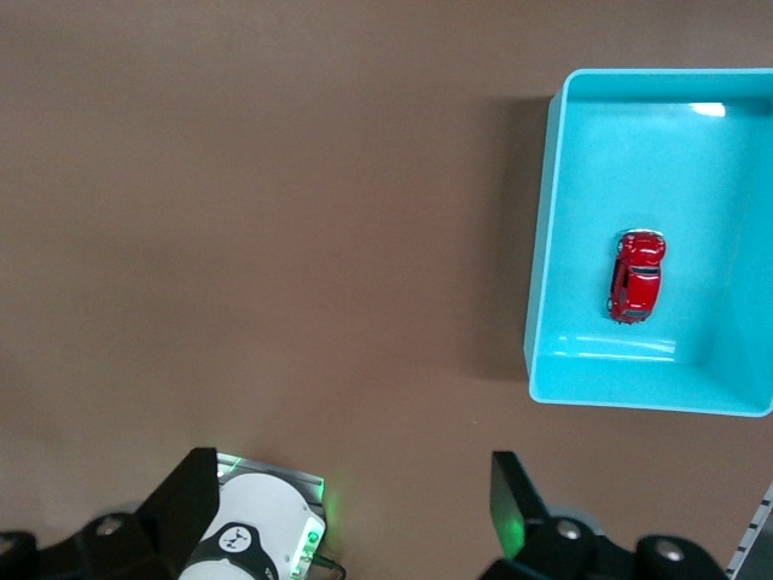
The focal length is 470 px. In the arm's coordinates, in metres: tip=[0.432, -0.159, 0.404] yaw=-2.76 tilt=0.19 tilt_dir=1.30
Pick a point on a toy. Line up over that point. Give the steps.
Toy: pixel (635, 274)
Spot straight below the gripper: (417, 250)
Error right in the picture ≈ 0.239 m
Error up in the picture ≈ -0.018 m
Picture right, in the arm's axes = (cos(yaw), sin(yaw)) = (cos(-2.76), sin(-2.76)) = (-0.928, -0.372)
Picture up, in the arm's axes = (-sin(yaw), cos(yaw)) = (0.372, -0.928)
Move = error right × picture right + error up × picture up = 0.239 × (-0.928, -0.372) + (-0.018) × (0.372, -0.928) = (-0.228, -0.072) m
Target = tip + move = (0.432, -0.159) + (-0.228, -0.072) = (0.204, -0.231) m
Length of the move = √((-0.228)² + (-0.072)²) = 0.239 m
Lined up already (within 0.02 m)? 0.239 ≥ 0.02, so no
